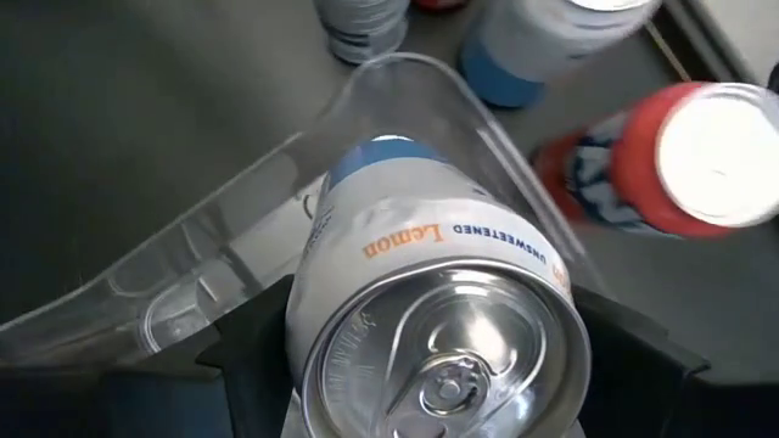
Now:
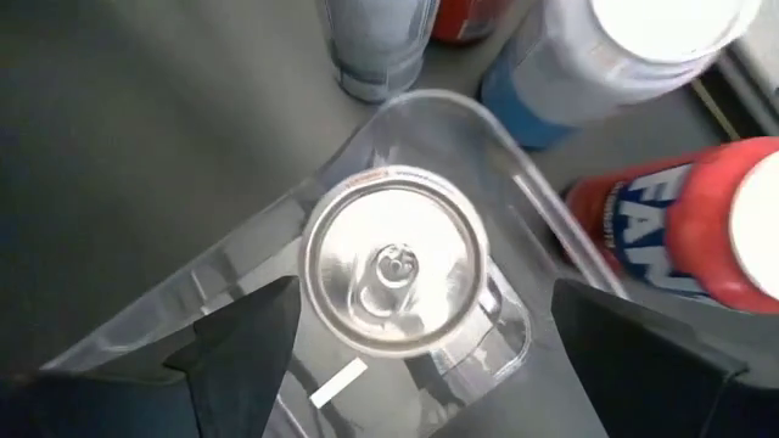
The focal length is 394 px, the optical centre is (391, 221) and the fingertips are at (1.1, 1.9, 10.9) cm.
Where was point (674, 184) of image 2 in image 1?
[614, 130]
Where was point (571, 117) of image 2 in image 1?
[536, 72]
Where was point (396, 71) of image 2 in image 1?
[377, 34]
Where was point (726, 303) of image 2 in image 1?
[662, 231]
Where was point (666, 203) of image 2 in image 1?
[608, 147]
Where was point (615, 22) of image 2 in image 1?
out of view
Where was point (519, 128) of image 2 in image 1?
[493, 87]
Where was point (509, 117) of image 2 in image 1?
[482, 77]
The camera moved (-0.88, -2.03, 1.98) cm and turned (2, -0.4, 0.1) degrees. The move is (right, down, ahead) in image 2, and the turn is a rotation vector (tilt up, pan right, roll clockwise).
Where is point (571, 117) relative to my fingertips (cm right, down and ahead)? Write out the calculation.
In image 1: (536, 72)
Lens distortion: small
With the camera's turn undone = (536, 72) rotated by (-2, 0.4, -0.1) degrees = (537, 87)
Parallax in x = 537 - 571 = -34 px
Pixels from centre = 537 - 391 = 146 px
Depth = (focal length * move right - pixels from centre * move ahead) / parallax = (394 * (-0.88) - 146 * 1.98) / (-34) = (-346.72 - 289.08) / (-34) = -635.8 / (-34) = 18.7 cm
Right of the camera = (x - centre x) * depth / focal length = (571 - 391) * 18.7 / 394 = 8.5 cm
Down from the camera = (y - centre y) * depth / focal length = (117 - 221) * 18.7 / 394 = -4.9 cm
From the fingertips = (right, down, depth) - fingertips = (8.5, -4.9, 18.7) - (1.1, 1.9, 10.9) = (7.4, -6.8, 7.8) cm
Is that point where the fingertips would close? no
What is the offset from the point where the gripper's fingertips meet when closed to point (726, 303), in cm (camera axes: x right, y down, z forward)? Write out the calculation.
In image 1: (662, 231)
Lens distortion: small
With the camera's turn undone = (662, 231) rotated by (-2, 0.4, -0.1) degrees = (667, 244)
Parallax in x = 667 - 726 = -59 px
Pixels from centre = 667 - 391 = 276 px
Depth = (focal length * move right - pixels from centre * move ahead) / parallax = (394 * (-0.88) - 276 * 1.98) / (-59) = (-346.72 - 546.48) / (-59) = -893.2 / (-59) = 15.1 cm
Right of the camera = (x - centre x) * depth / focal length = (726 - 391) * 15.1 / 394 = 12.8 cm
Down from the camera = (y - centre y) * depth / focal length = (303 - 221) * 15.1 / 394 = 3.1 cm
From the fingertips = (right, down, depth) - fingertips = (12.8, 3.1, 15.1) - (1.1, 1.9, 10.9) = (11.7, 1.2, 4.2) cm
Is that point where the fingertips would close? no
